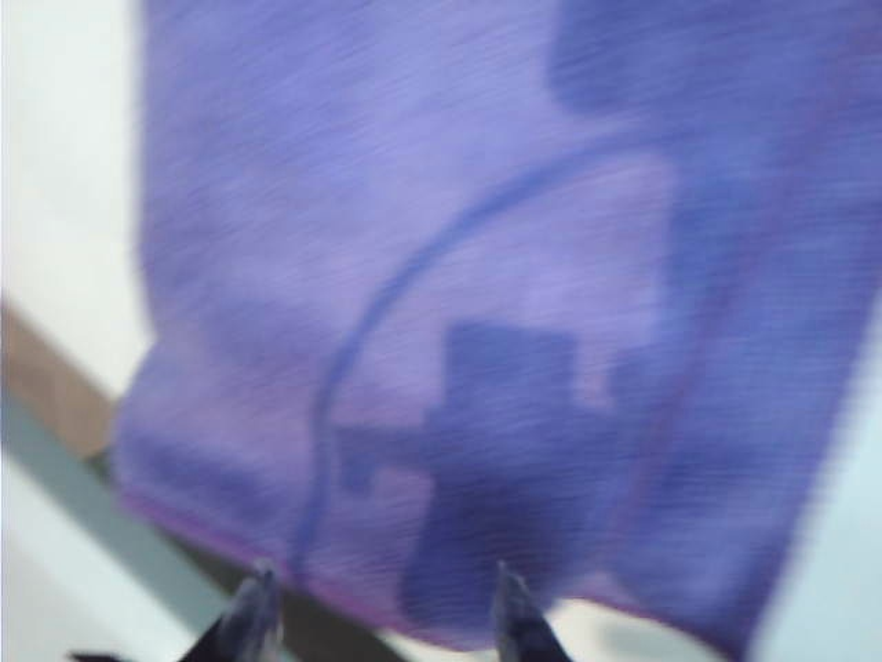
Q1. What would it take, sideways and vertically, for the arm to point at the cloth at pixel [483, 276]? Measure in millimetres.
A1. Roughly 15 mm right and 22 mm up.

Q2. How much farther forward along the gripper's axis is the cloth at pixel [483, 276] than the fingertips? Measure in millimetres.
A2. 57 mm more.

